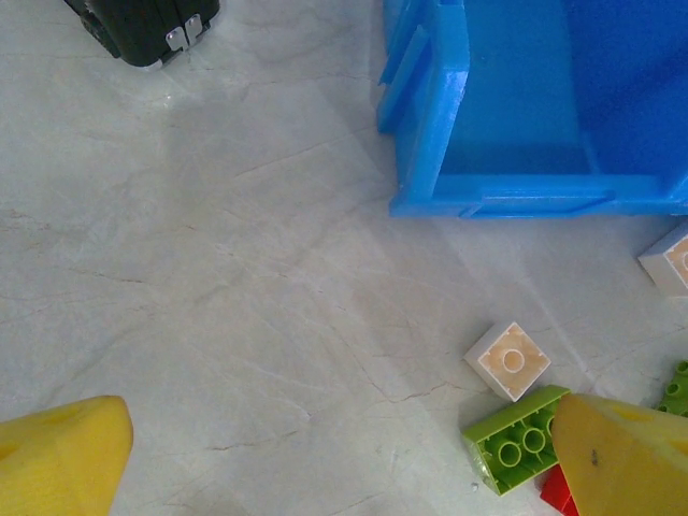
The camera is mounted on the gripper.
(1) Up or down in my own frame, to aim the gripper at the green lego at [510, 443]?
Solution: The gripper should go down.
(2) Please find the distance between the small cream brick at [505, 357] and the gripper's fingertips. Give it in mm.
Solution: It's 172 mm.
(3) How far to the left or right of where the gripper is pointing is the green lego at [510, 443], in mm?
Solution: Something like 93 mm right.
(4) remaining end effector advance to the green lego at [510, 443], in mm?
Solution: I'd say 92 mm.
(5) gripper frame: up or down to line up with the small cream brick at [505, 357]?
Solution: Move down.
